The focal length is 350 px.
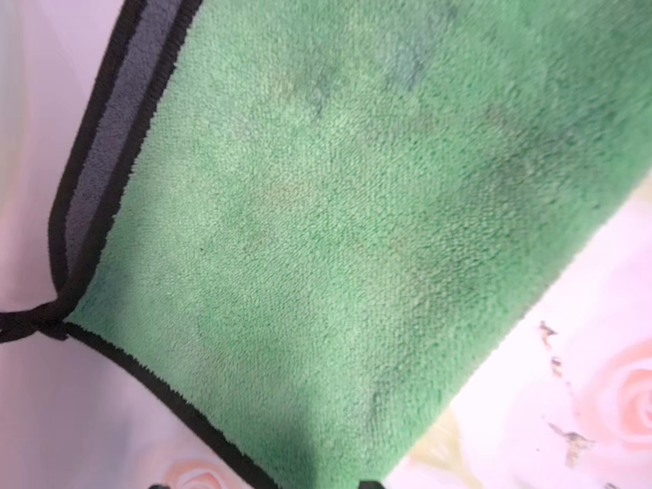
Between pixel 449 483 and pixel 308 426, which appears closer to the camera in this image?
pixel 308 426

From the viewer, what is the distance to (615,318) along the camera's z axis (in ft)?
0.430

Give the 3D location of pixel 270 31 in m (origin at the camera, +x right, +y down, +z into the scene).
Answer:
(-0.019, -0.062, 0.116)

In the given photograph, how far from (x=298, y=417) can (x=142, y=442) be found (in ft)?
0.266

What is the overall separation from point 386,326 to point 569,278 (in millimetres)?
63

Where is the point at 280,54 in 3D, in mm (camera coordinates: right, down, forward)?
(-15, -55, 114)

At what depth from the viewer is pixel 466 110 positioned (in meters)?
0.109

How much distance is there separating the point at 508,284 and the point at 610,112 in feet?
0.156

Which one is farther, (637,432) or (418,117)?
(637,432)

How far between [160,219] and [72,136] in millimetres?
46

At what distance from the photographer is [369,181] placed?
113 mm

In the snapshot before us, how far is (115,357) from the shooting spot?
135 millimetres

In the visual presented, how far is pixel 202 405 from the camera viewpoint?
128 mm

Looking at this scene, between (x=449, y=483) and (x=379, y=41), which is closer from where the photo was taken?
(x=379, y=41)

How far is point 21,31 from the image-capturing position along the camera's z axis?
119 millimetres

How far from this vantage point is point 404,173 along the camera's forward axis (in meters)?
0.112

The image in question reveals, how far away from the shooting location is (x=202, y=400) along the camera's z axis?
0.128 m

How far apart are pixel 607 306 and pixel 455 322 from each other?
5.6 centimetres

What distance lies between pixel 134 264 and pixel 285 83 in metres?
0.083

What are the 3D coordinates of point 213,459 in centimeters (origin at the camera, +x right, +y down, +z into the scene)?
(-4.9, 8.9, 14.3)

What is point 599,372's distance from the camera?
0.439 ft
